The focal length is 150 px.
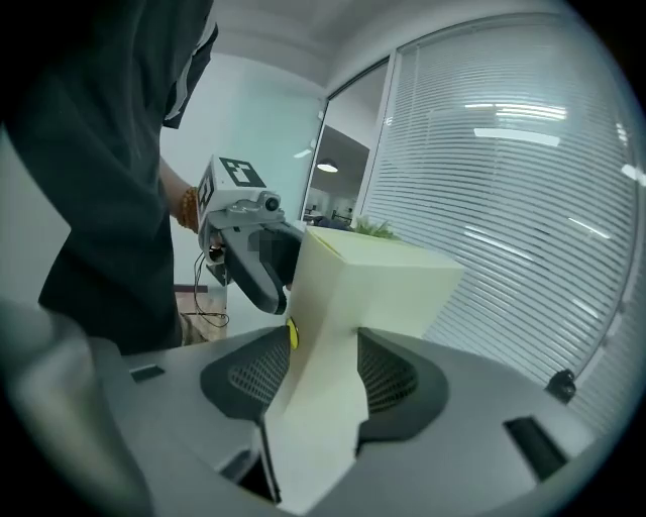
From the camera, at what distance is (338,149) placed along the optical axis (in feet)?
5.992

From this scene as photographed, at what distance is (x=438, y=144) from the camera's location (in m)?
0.456

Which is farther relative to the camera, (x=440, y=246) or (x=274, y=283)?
(x=440, y=246)

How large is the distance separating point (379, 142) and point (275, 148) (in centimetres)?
104.0

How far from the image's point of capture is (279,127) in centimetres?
119.2

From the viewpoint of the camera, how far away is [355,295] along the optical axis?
94 mm

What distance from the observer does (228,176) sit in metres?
0.138

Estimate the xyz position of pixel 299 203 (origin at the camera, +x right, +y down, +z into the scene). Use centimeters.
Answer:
(-26.5, -56.6, 159.3)

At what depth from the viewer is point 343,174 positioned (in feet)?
6.701

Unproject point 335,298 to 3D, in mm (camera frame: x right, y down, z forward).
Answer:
(7, 26, 92)

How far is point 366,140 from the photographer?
1.870 metres

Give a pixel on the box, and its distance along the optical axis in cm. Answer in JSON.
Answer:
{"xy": [348, 292], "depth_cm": 9.2}

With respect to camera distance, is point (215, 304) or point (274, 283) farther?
point (215, 304)

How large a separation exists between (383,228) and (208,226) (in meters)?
0.509

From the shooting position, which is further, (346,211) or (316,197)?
(346,211)

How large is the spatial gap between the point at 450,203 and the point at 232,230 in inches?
25.59

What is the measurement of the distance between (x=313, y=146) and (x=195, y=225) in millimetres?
1644

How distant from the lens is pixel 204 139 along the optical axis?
956mm
